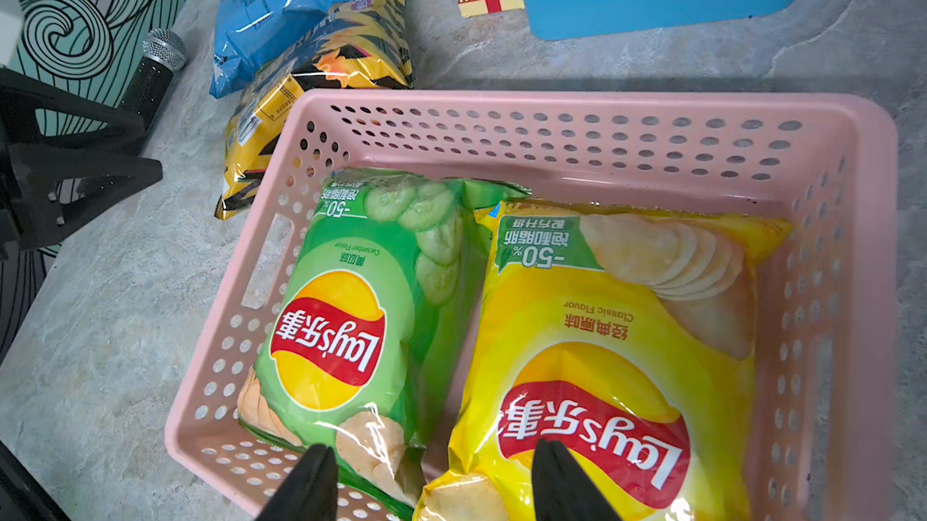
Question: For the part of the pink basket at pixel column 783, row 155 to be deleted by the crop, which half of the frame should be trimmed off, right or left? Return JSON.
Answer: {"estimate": "right"}

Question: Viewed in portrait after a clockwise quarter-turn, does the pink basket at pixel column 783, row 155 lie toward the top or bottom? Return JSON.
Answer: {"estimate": "bottom"}

